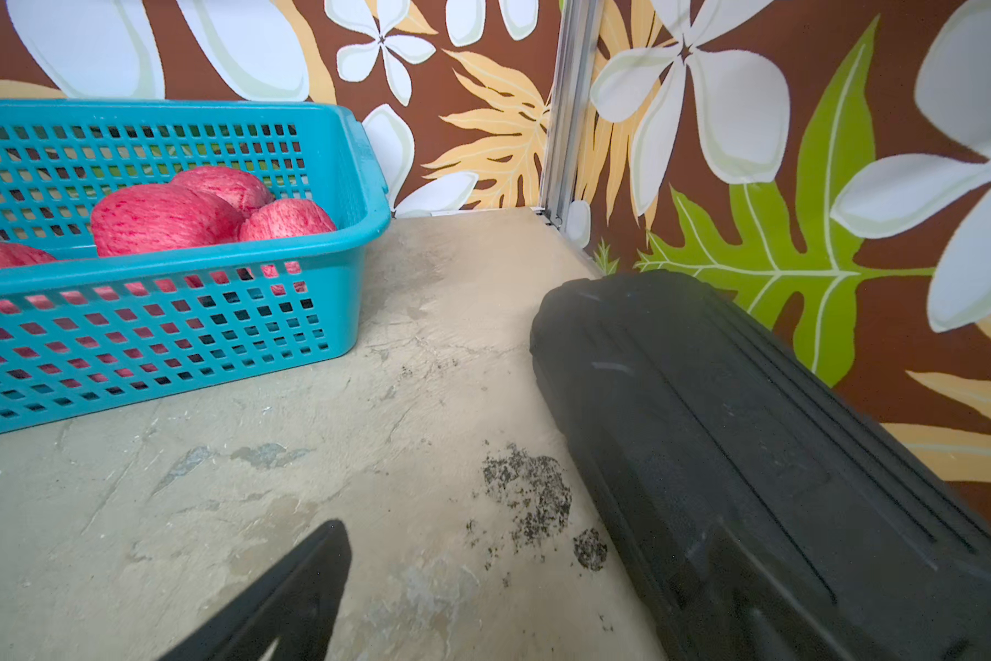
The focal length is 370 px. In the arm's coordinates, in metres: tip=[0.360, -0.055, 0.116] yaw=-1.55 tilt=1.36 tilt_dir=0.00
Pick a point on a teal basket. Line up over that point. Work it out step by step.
Teal basket: pixel (119, 331)
Spot straight below the gripper: (504, 657)
Offset right in the picture ≈ -0.206 m
Offset up in the picture ≈ 0.102 m
Picture right, in the arm's axes = (cos(yaw), sin(yaw)) = (cos(-1.55), sin(-1.55)) = (0.021, -1.000)
Picture up, in the arm's axes = (-sin(yaw), cos(yaw)) = (1.000, 0.021)
Move = offset right · picture right + offset up · picture up = -0.206 · (0.021, -1.000) + 0.102 · (1.000, 0.021) = (0.098, 0.208) m
Goal = tip + move = (0.360, -0.055) + (0.098, 0.208) = (0.458, 0.153) m
Length of the move = √(0.098² + 0.208²) = 0.230 m
Lined up before the move (within 0.02 m)? 0.230 ≥ 0.02, so no
